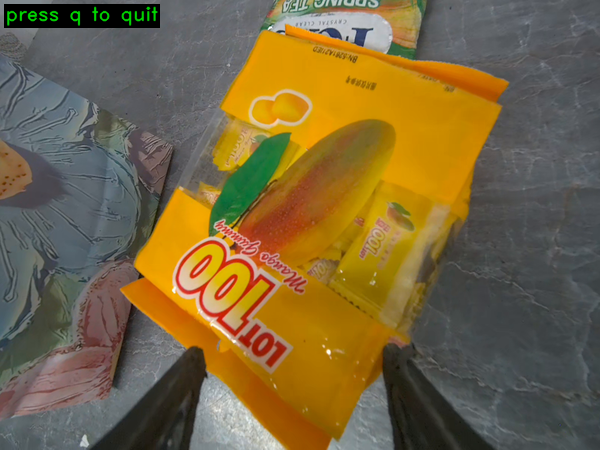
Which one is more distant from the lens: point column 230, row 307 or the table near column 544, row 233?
the table near column 544, row 233
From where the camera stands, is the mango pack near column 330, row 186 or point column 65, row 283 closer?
the mango pack near column 330, row 186
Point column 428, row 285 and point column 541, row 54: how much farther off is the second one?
1.9 inches
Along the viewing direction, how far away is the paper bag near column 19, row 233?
5.2 inches
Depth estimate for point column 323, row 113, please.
5.0 inches
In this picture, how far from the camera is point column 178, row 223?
5.4 inches
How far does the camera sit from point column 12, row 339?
5.3 inches
